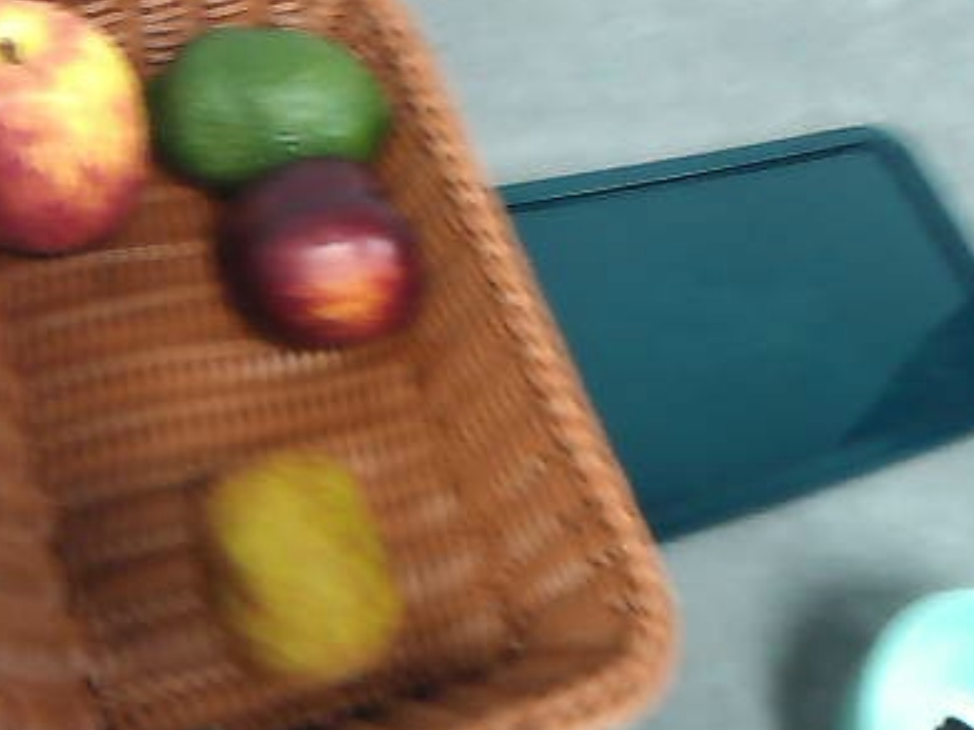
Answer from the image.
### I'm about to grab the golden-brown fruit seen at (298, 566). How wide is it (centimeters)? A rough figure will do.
Roughly 5cm.

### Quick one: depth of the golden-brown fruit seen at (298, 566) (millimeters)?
I'd say 320mm.

